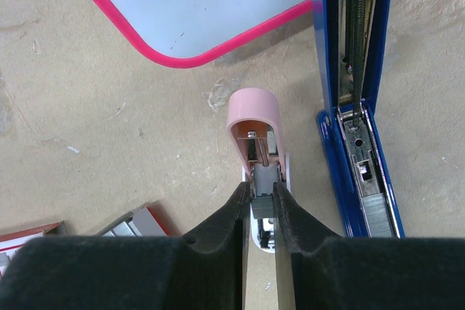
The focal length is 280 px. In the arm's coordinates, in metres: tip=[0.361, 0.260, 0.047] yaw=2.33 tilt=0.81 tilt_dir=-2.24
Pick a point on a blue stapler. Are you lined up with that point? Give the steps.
Blue stapler: at (349, 19)
Spot straight below the gripper: (264, 185)
Error right in the picture ≈ 0.039 m
Error up in the picture ≈ 0.068 m
Picture right, in the arm's axes = (cos(yaw), sin(yaw)) = (cos(2.33), sin(2.33)) = (-0.688, 0.725)
Picture up, in the arm's axes = (-sin(yaw), cos(yaw)) = (-0.725, -0.688)
Move = error right · picture right + error up · picture up = 0.039 · (-0.688, 0.725) + 0.068 · (-0.725, -0.688) = (-0.076, -0.019) m
Target = tip + move = (0.361, 0.260) + (-0.076, -0.019) = (0.285, 0.241) m
Length of the move = √((-0.076)² + (-0.019)²) = 0.078 m
Lined up (within 0.02 m)? 0.078 ≥ 0.02, so no
